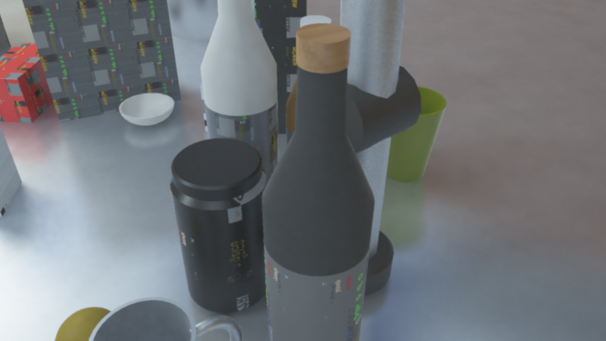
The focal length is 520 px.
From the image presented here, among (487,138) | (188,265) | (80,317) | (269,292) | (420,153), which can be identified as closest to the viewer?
(269,292)

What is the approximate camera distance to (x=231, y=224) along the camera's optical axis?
16.93 inches

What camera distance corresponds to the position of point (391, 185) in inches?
26.33

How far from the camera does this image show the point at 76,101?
2.569ft

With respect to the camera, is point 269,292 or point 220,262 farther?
point 220,262

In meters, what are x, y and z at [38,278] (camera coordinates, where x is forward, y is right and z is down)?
(0.534, -0.273, 0.112)

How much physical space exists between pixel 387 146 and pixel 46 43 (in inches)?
21.13

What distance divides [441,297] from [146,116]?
20.41 inches

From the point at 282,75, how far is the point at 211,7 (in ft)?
1.27

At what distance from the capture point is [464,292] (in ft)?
1.72

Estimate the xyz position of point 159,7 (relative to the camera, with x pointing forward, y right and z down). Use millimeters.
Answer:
(757, -210, -239)

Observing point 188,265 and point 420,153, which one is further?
point 420,153

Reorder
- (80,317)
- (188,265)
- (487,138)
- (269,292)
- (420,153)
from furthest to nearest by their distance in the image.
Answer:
(487,138)
(420,153)
(188,265)
(80,317)
(269,292)

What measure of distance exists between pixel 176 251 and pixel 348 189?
1.017ft

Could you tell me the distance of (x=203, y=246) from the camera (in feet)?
1.46

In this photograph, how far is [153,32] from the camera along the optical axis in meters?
0.77

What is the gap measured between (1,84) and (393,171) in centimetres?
57.5

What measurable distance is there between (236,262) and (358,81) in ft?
0.63

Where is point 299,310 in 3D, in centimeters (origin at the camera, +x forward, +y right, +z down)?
(36.3, -0.3, 9.8)

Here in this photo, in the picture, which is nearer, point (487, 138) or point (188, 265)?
point (188, 265)

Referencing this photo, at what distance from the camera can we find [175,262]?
55.4cm

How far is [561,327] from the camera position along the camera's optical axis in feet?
1.61

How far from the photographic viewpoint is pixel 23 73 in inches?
29.84
